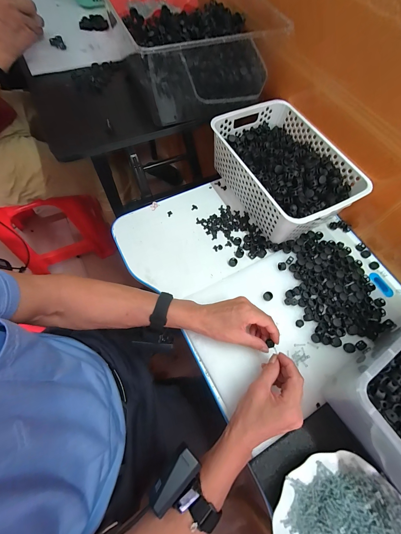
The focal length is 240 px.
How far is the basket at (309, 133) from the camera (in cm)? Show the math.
Edges: (241, 108), (325, 223)
Actual size: about 31.6 cm
Size in the image = sqrt((325 - 241)^2 + (223 - 108)^2) = 142 px
Distance from the camera = focal length * actual size / size in the image = 240 * 31.6 / 142 = 53.4 cm
